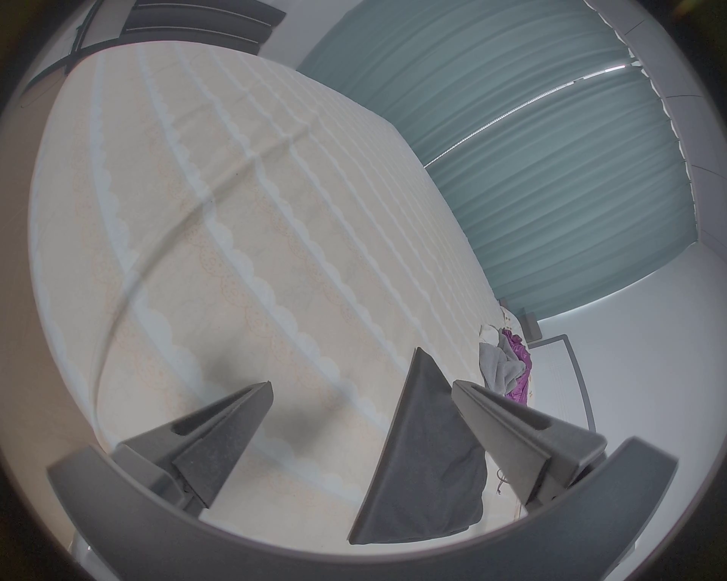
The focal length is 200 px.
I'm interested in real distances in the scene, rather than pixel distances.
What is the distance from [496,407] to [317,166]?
32.5cm

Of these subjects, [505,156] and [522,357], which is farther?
[505,156]

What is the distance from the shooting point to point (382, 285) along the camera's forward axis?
10.50 inches

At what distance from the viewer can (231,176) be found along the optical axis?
0.152 meters

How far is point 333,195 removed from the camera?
0.260 meters

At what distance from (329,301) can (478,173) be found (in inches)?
62.80

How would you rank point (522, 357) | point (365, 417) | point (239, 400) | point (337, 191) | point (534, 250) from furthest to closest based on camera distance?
point (534, 250)
point (522, 357)
point (337, 191)
point (365, 417)
point (239, 400)

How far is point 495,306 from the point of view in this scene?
108.9 cm

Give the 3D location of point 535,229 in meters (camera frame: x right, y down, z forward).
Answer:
(1.337, -0.478, 1.167)

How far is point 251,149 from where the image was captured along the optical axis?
0.177 m

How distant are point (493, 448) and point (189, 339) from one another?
6.60 inches

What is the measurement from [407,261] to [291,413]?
0.300 metres

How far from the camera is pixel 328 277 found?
20.3 cm

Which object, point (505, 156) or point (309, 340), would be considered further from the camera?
point (505, 156)

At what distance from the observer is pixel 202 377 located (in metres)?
0.094

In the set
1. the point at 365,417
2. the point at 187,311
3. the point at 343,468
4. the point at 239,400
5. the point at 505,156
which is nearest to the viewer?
the point at 239,400

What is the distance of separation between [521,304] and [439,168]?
4.657 feet

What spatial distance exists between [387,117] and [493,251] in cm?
139.2

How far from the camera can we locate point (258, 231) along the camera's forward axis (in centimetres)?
16.0

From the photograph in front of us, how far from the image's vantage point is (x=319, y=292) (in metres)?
0.187

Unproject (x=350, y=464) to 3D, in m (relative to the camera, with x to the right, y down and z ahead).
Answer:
(-0.011, 0.153, 0.138)

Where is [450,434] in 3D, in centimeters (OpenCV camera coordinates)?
(12.7, 20.9, 23.0)

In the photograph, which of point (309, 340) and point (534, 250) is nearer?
point (309, 340)
